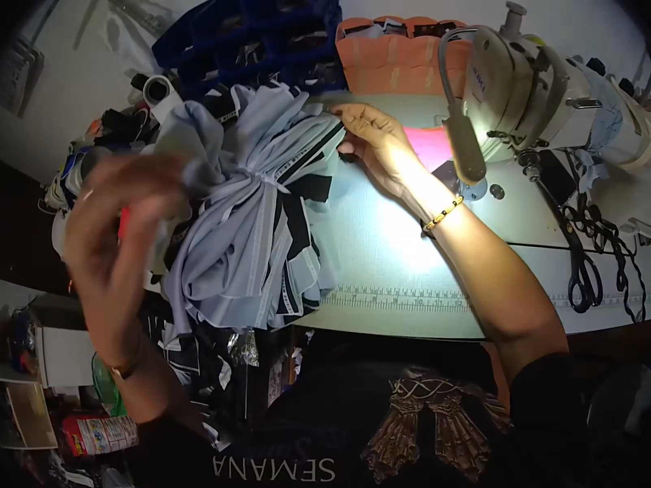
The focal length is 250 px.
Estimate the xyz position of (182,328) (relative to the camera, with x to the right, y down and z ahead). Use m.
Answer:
(-0.124, 0.072, 0.180)

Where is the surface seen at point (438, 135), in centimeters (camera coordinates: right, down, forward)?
(17.4, -17.1, 33.2)

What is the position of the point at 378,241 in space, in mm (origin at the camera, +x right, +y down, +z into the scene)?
(67, -3, 311)

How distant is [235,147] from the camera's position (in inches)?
8.38

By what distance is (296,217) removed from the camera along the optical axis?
248 millimetres

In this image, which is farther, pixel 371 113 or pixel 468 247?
pixel 371 113

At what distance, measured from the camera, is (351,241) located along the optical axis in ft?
1.051

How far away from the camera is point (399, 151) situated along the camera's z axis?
0.820ft

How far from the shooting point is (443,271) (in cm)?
28.0

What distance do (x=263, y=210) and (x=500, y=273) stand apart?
0.789 ft

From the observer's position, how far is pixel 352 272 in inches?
12.23

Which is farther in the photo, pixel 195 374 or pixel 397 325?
pixel 195 374

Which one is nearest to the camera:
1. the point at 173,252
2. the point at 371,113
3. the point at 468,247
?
the point at 173,252

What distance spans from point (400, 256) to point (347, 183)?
122 millimetres

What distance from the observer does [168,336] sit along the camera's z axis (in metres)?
0.562

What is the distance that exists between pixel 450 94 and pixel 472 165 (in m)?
0.057

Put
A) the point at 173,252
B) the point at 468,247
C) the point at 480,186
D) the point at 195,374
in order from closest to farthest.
the point at 173,252 → the point at 468,247 → the point at 480,186 → the point at 195,374

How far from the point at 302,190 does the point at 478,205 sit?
232 mm

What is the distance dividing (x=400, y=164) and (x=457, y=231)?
0.094 m

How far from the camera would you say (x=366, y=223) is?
320 mm

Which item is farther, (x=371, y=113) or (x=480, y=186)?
(x=480, y=186)

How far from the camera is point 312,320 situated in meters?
0.302

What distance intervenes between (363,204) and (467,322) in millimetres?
203
